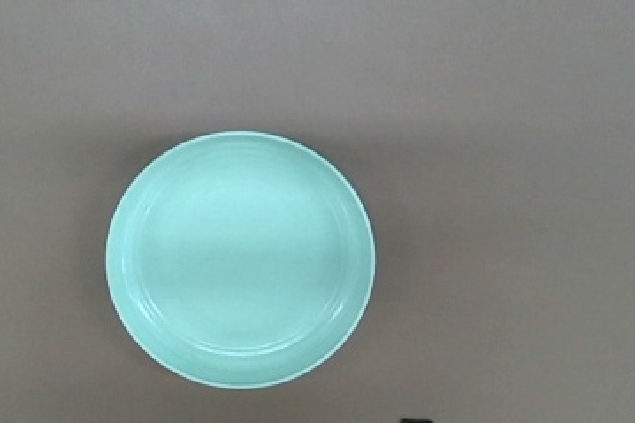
Input: i wonder if the round mint-green plate is wider than 0.3m
(yes/no)
Output: no
Input: Guess how far the round mint-green plate is from the lens. Measure in meters. Reply in plain English.
Output: The depth of the round mint-green plate is 0.520m.
